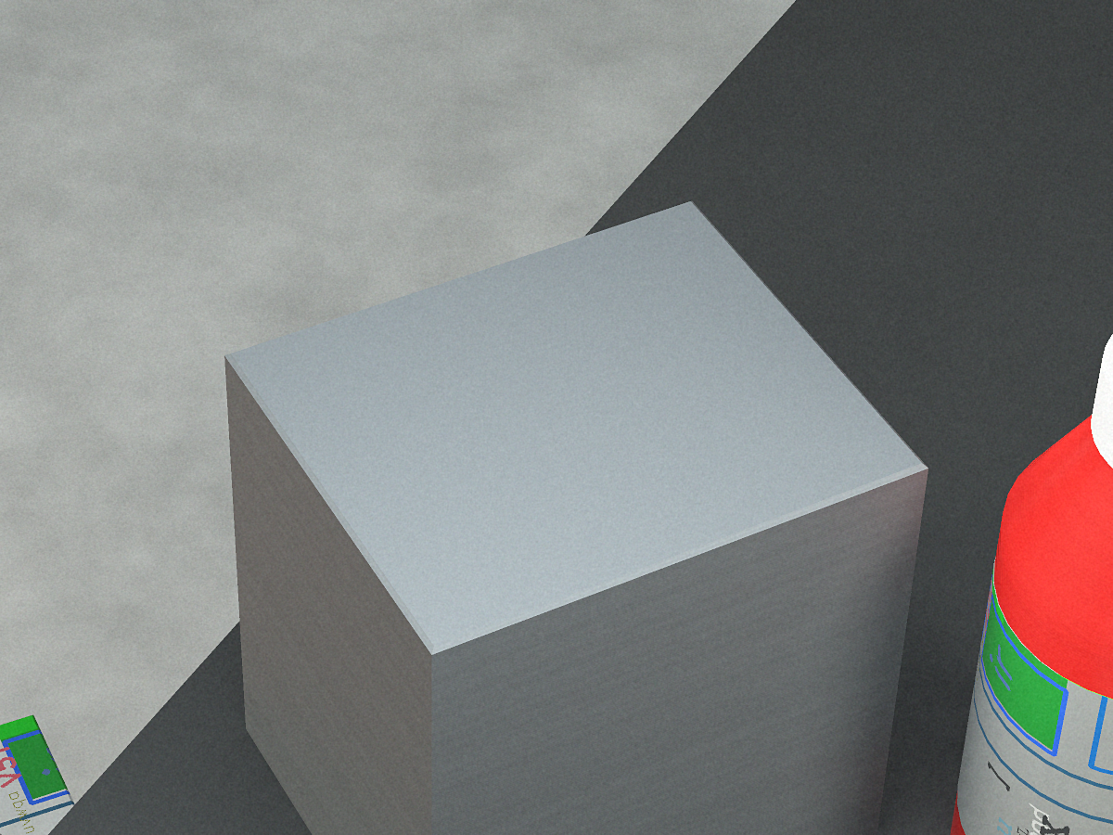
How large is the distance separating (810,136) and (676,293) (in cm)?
18.9

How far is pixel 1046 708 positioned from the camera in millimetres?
533

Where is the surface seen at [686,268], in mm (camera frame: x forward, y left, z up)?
(561, -22, 25)

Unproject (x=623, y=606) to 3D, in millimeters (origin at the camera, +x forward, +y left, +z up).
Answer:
(512, -10, -29)

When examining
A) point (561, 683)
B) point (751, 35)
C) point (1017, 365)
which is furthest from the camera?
point (751, 35)

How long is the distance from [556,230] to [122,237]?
0.190 metres

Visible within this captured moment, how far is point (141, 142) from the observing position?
1512 mm

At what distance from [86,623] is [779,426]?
795 mm

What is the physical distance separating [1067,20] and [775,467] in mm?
277

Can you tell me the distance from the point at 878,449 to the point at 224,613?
0.793 m

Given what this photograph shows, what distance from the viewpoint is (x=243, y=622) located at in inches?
23.01

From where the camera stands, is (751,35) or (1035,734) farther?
(751,35)

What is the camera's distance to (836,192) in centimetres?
72.4

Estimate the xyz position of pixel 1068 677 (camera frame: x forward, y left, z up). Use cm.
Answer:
(52.6, -8.0, -4.1)

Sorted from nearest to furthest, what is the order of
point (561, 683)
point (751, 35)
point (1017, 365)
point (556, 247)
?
point (561, 683)
point (556, 247)
point (1017, 365)
point (751, 35)

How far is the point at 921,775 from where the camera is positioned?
603 mm

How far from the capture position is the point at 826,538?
0.527 metres

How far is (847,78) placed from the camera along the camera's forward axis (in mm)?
754

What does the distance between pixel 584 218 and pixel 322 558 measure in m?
0.957

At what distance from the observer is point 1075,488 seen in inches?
20.44

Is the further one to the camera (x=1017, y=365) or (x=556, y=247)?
(x=1017, y=365)

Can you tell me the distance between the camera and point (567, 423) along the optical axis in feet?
1.748
